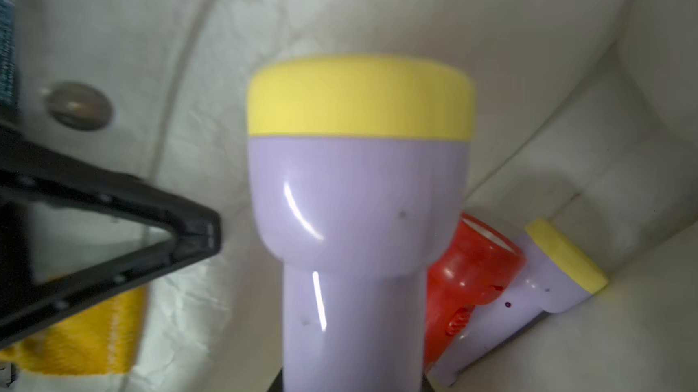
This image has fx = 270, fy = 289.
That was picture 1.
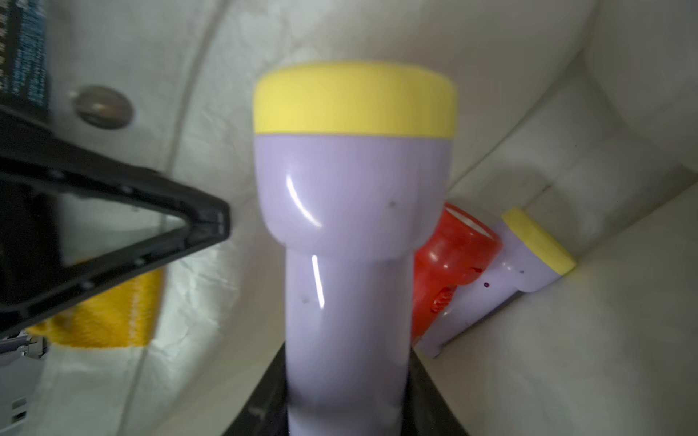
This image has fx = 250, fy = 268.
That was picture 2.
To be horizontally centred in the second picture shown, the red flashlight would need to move left.
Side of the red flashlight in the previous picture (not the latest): right.
